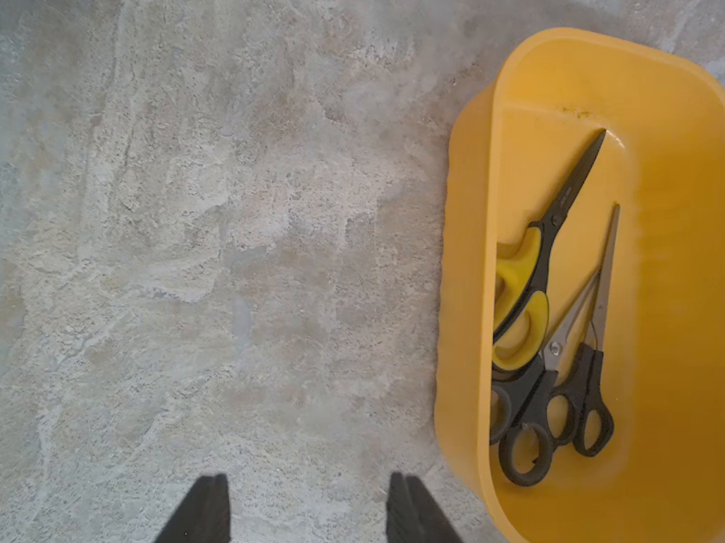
| the scissors near x=521, y=269 lateral offset relative to the gripper (m) | right by 0.120 |
| forward end effector travel left to the scissors near x=521, y=269 (m) | 0.171 |
